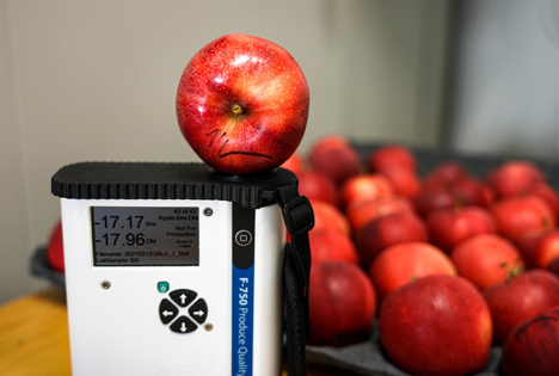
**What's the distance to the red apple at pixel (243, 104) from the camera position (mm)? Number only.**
405

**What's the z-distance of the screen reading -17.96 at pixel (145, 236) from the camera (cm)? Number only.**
41.1

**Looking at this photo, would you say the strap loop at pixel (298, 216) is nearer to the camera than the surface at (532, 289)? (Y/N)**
Y.

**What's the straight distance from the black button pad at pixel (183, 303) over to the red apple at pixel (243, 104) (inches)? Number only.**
4.5

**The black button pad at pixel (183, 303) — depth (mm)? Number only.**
413

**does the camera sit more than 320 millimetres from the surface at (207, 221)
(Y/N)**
Y.

